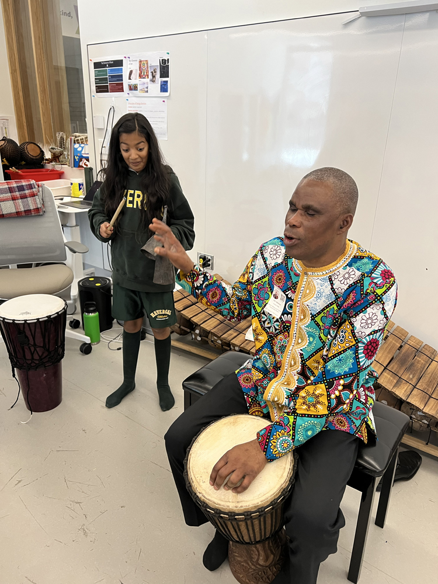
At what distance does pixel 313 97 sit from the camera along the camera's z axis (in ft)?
7.95

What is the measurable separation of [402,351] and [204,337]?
1.22 metres

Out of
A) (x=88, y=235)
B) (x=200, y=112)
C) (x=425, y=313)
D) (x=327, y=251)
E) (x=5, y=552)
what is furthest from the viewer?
(x=88, y=235)

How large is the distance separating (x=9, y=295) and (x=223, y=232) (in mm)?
1525

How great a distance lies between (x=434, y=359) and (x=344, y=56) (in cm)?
175

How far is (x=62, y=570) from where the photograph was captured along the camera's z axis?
1.43 metres

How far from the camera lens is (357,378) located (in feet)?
4.03

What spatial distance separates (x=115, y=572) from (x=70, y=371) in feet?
4.66

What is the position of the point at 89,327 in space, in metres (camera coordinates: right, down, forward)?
(-0.92, 0.25, 2.86)

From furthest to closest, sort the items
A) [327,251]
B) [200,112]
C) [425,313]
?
1. [200,112]
2. [425,313]
3. [327,251]

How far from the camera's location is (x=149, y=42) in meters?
2.97

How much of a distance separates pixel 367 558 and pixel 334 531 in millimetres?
562

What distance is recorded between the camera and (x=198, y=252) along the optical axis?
10.7ft

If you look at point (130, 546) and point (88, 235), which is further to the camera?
point (88, 235)

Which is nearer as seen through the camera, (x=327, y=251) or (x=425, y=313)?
(x=327, y=251)

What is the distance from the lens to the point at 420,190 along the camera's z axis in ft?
7.33

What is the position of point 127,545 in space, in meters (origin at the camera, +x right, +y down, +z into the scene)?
(-0.34, 0.96, 1.52)

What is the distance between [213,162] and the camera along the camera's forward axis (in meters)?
2.96

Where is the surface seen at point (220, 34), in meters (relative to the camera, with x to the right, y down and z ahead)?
(0.01, -1.68, 2.64)

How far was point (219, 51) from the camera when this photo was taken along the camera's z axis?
2.68 m

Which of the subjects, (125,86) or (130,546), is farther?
(125,86)

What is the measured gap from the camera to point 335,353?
1236 mm

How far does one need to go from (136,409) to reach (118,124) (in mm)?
1480
